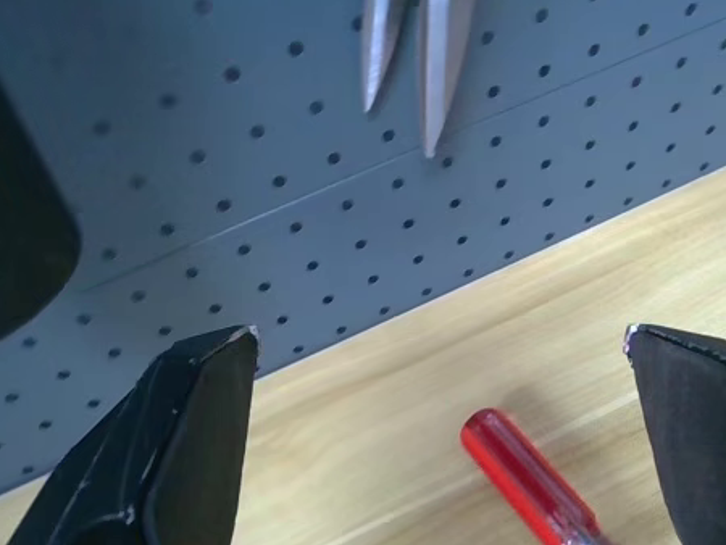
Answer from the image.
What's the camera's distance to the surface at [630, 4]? 28.6 cm
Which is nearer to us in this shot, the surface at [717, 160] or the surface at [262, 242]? The surface at [262, 242]
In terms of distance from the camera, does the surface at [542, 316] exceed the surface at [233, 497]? Yes
